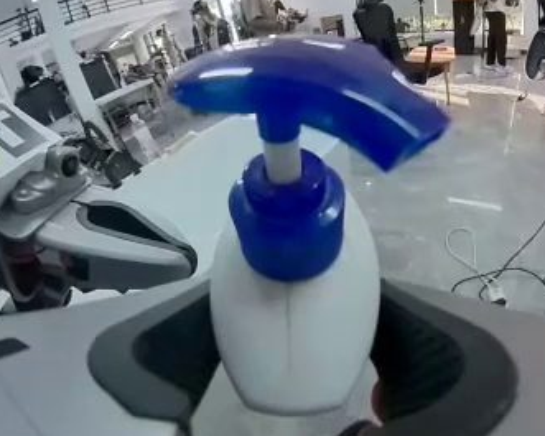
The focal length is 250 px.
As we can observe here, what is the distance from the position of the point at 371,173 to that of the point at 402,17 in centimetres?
487.8

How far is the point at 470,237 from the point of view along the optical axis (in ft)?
3.273

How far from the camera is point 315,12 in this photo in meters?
4.643

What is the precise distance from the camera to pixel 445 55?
180.8 centimetres

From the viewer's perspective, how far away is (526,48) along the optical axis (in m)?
2.386

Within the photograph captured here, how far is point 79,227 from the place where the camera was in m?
0.172

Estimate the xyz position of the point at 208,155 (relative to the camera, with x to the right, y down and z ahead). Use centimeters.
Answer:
(-27.6, -25.7, 102.5)

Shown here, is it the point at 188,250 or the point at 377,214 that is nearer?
the point at 188,250

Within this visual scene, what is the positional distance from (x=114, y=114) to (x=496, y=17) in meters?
5.649

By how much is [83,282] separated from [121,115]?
156.18 inches

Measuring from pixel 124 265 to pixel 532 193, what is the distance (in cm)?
176.6

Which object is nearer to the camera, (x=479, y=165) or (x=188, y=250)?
(x=188, y=250)

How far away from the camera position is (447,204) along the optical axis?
118.1 cm

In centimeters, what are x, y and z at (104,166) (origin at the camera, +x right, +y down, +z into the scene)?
(-140.5, -36.1, 187.7)

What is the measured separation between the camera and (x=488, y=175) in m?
1.198

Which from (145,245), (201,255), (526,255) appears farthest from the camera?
(526,255)

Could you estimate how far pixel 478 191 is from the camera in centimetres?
115.3
